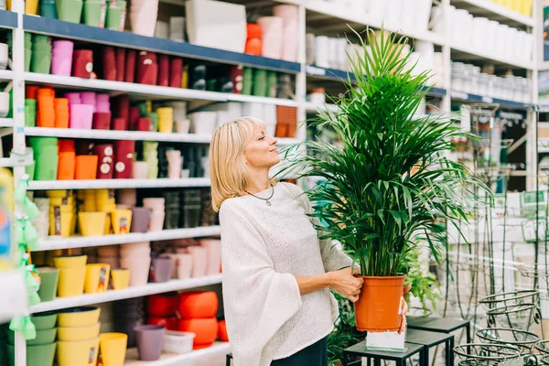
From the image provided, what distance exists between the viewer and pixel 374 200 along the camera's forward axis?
2.10 meters

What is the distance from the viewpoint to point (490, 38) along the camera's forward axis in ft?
21.8

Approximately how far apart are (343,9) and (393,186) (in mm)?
3003

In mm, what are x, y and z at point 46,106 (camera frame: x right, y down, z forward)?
(-1096, -367, 3189)

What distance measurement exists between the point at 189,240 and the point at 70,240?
928 mm

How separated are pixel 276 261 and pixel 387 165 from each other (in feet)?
1.52

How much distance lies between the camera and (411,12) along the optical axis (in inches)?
217

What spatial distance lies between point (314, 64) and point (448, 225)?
5.61ft

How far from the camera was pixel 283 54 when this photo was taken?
4352mm

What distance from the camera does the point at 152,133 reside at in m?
3.62

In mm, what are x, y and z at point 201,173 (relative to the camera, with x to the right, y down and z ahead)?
(-434, -57, 3959)

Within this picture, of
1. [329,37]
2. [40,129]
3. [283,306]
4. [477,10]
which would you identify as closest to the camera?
[283,306]

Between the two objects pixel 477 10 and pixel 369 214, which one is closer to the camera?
pixel 369 214

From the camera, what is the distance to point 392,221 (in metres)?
2.12

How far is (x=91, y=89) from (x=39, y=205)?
2.50 ft

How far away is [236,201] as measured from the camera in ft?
6.71

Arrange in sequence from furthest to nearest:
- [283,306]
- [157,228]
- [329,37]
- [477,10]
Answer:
[477,10]
[329,37]
[157,228]
[283,306]

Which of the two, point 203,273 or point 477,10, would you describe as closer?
point 203,273

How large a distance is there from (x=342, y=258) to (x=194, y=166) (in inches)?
72.0

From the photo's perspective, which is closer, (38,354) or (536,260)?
(38,354)

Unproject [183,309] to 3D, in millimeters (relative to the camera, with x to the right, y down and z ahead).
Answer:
(-529, 737, 3863)

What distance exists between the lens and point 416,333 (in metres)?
3.10

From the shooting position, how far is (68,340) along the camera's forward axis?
3250 mm
